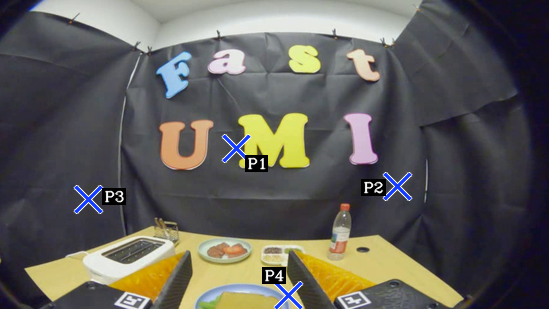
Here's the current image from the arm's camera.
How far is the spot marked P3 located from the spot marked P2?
Around 1669 millimetres
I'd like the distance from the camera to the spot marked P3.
Around 638 millimetres
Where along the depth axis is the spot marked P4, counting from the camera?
Around 366 millimetres
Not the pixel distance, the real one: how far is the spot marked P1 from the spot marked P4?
Around 814 millimetres
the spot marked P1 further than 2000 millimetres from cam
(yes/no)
No
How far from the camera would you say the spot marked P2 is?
Around 897 millimetres
